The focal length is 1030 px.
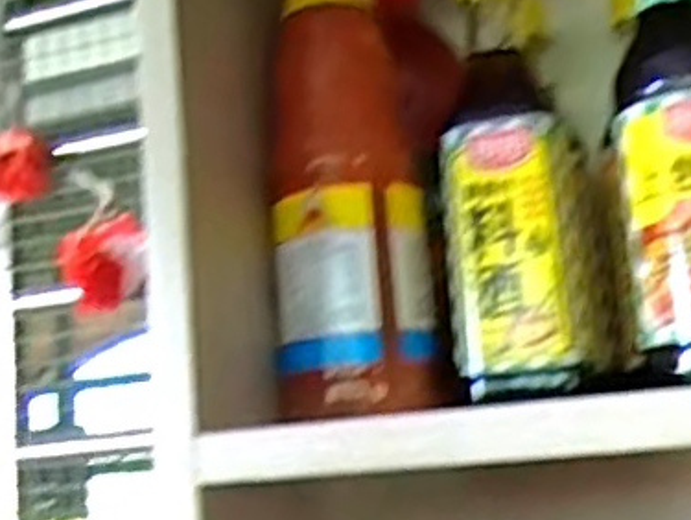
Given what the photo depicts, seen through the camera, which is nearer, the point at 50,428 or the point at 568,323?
the point at 568,323

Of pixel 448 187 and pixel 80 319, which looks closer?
pixel 448 187

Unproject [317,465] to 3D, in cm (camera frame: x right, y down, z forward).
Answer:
(-1.1, 8.0, 40.2)

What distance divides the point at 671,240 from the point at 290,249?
0.18 metres

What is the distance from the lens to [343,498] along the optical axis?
0.55 metres

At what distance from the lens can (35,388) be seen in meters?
0.83

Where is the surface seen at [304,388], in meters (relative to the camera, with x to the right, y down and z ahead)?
(-0.019, 0.061, 0.489)

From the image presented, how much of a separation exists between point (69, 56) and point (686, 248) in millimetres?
664

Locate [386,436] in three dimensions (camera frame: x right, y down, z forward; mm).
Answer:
(16, 68, 395)

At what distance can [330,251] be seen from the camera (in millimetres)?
489

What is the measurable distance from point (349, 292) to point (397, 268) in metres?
0.03

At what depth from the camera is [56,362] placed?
0.83 meters

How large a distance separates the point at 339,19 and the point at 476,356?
0.637ft

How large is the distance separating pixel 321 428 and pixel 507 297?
12.6cm

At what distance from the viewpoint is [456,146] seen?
0.51 metres

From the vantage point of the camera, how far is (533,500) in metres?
0.57

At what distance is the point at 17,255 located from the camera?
0.87 metres

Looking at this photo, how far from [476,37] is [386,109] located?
0.07 metres

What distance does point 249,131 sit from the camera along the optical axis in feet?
1.72

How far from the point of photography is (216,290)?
1.502ft

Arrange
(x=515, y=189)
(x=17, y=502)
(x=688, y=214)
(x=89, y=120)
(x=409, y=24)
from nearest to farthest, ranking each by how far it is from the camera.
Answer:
(x=688, y=214), (x=515, y=189), (x=409, y=24), (x=17, y=502), (x=89, y=120)

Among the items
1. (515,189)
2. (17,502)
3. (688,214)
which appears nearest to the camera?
(688,214)

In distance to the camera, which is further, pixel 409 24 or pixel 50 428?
pixel 50 428
